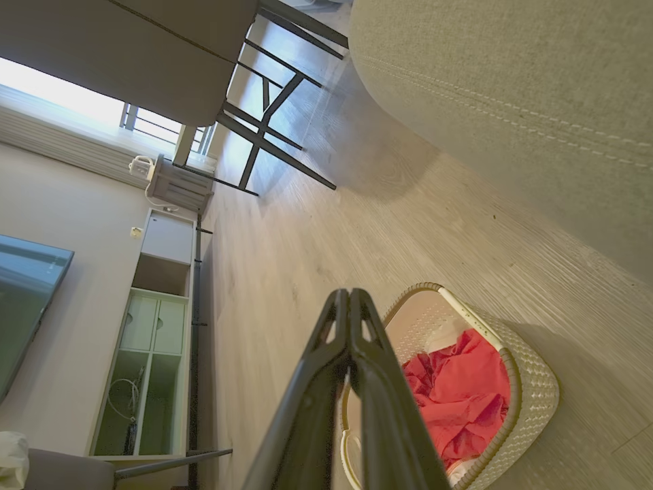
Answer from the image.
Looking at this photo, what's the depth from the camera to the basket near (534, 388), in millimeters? It's roughly 341 millimeters from the lens.
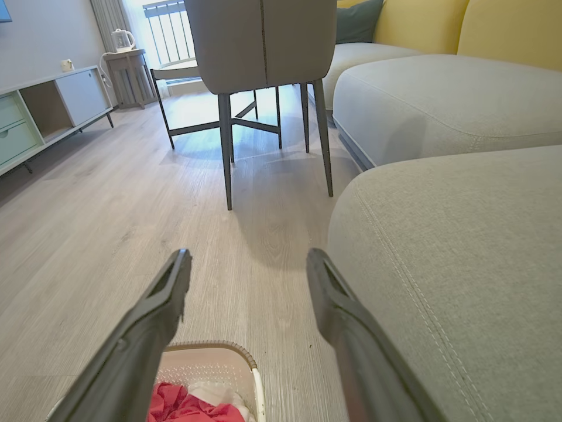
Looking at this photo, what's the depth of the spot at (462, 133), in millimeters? It's roughly 623 millimeters from the lens.
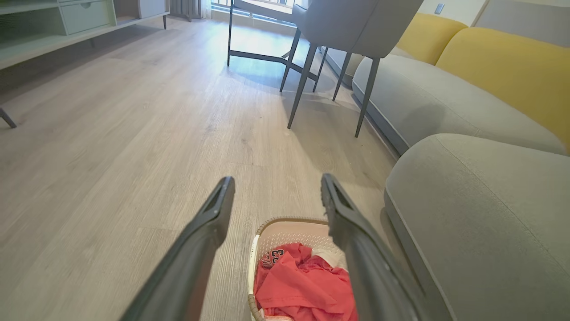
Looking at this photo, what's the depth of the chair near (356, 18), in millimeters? It's roughly 834 millimeters from the lens.
